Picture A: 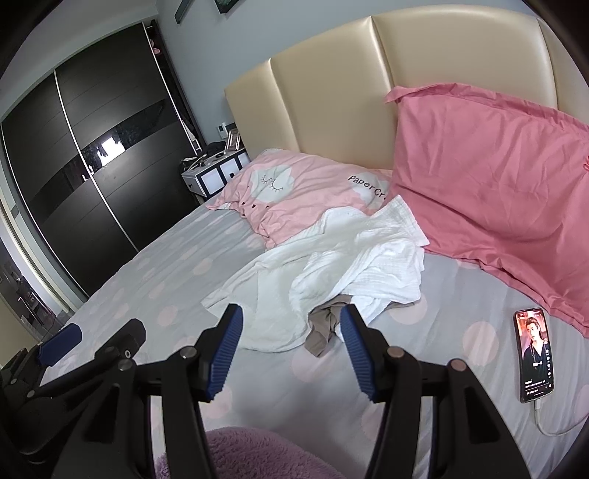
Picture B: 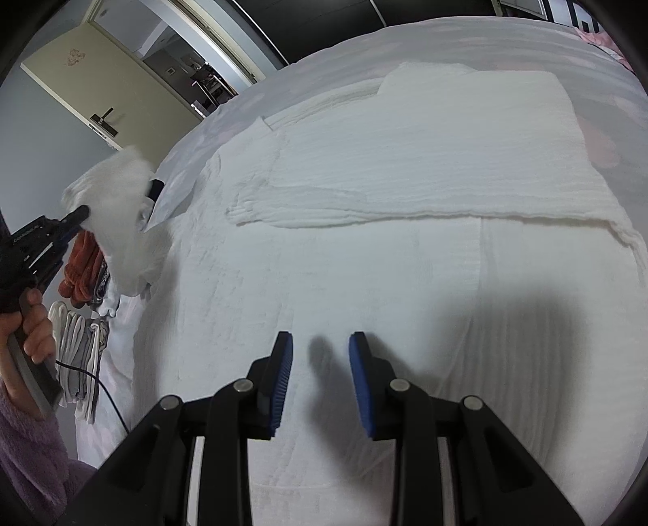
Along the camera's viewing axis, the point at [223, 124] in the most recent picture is 49cm out.
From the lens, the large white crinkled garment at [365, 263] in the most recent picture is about 15cm away.
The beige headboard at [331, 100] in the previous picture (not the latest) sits 60cm from the camera.
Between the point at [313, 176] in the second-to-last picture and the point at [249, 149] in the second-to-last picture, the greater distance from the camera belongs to the point at [249, 149] in the second-to-last picture.
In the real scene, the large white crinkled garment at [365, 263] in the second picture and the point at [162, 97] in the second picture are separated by 207cm, point to point.
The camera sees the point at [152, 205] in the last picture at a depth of 50cm.
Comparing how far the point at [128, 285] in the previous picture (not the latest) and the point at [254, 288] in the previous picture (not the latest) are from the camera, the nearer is the point at [254, 288] in the previous picture (not the latest).
